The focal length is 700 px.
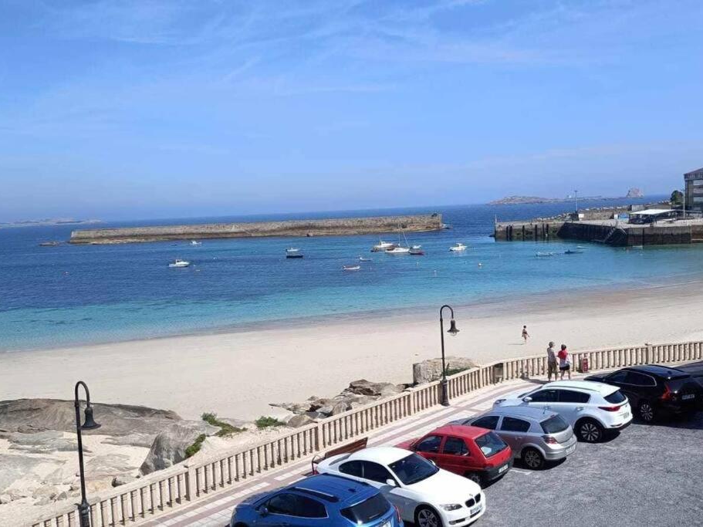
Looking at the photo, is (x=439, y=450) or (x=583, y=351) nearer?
(x=439, y=450)

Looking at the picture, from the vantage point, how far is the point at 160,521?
11.6 m

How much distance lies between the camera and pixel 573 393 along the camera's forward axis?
49.3 ft

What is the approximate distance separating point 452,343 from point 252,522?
27.1 metres

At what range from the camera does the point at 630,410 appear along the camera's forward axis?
15.4 metres

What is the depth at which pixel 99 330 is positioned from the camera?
156 ft

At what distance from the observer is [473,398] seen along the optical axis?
1862cm

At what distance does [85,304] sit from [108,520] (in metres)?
53.8

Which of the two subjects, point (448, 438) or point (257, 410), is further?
point (257, 410)

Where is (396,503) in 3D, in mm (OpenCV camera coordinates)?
(693, 3724, 10909)

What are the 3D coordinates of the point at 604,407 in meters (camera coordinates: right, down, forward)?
(5.19, 2.95, 14.49)

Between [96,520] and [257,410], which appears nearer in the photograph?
[96,520]

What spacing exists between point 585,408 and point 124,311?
47.5 metres

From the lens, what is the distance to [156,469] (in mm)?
14710

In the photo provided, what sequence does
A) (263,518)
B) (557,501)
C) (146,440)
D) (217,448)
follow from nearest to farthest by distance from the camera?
1. (263,518)
2. (557,501)
3. (217,448)
4. (146,440)

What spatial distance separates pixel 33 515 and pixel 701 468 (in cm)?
1210

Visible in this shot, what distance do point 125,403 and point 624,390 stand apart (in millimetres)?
19285

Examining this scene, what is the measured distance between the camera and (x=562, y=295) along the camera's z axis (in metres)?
54.6

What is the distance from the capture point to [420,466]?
1134 cm

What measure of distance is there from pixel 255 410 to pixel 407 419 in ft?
30.0

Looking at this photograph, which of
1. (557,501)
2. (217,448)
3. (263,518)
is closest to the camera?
(263,518)

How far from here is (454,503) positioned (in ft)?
34.7

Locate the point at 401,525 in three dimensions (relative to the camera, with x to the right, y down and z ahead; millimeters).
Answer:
(707, 3693, 9924)
